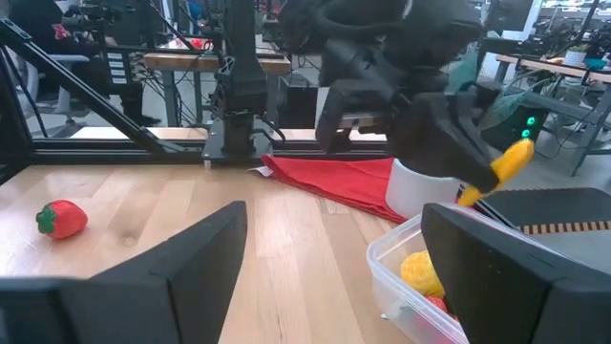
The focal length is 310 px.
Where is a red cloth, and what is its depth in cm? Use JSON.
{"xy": [333, 182], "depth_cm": 52.8}
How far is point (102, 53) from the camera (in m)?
1.638
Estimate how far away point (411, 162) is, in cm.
25.7
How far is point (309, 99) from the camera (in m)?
2.391
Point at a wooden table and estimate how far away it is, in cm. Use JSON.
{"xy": [170, 212], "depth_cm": 43.3}
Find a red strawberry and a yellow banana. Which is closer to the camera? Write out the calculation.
Red strawberry: pixel (61, 219), depth ≈ 35.5 cm
Yellow banana: pixel (505, 163), depth ≈ 20.4 cm
Comparison: 20.4 < 35.5
Closer: yellow banana
